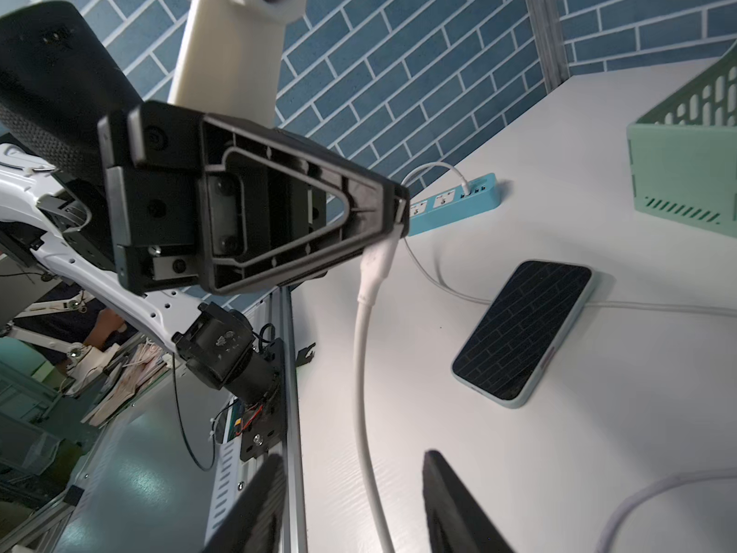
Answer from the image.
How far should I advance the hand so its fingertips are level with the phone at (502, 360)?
It's 16.3 cm.
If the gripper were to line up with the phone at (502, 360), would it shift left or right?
right
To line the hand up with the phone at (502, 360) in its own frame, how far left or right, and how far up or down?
Move 14.0 cm right and 9.3 cm down.
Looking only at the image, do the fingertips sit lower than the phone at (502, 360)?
Yes.
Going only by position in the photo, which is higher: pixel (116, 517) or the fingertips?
The fingertips are higher in the photo.
